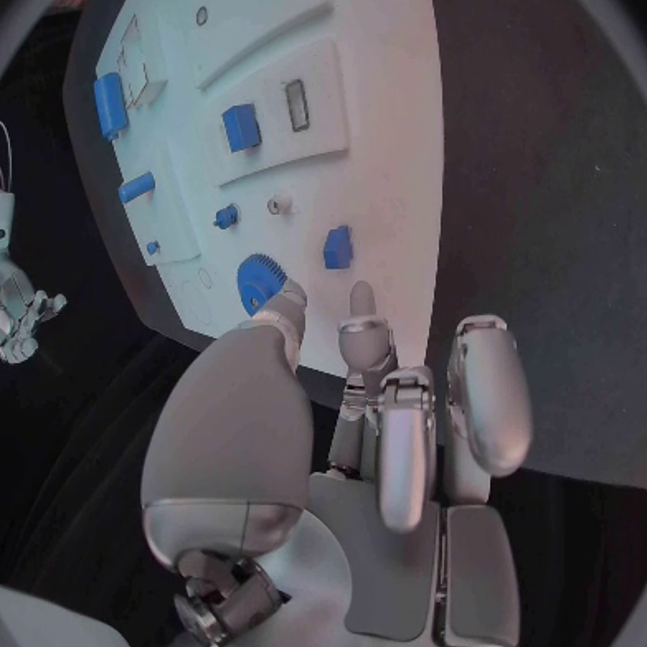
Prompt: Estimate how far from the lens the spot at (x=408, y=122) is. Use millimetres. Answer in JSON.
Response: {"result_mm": 93}

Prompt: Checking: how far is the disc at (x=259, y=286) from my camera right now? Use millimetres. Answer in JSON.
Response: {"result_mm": 182}

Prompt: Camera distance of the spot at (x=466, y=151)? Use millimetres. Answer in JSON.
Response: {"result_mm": 89}

